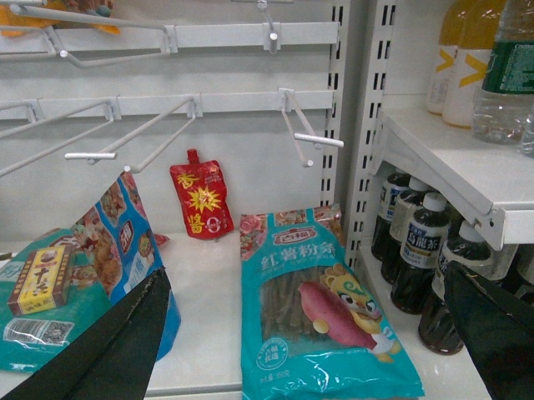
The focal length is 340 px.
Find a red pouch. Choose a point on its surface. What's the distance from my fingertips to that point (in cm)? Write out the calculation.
Where the fingertips would meet: at (303, 284), depth ≈ 10.0 cm
Red pouch: at (198, 182), depth ≈ 63.1 cm
Ahead = object depth − fingertip depth = 63.1 − 10.0 = 53.1 cm
Right of the fingertips ≈ -14.9 cm
Down from the fingertips ≈ -7.1 cm
Total distance = √(ahead² + right² + down²) = √(53.1² + (-14.9)² + (-7.1)²) = 55.6 cm
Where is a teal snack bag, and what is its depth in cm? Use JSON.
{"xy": [319, 339], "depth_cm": 40.7}
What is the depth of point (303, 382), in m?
0.373
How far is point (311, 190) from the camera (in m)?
0.679
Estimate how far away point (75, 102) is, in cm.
53.5
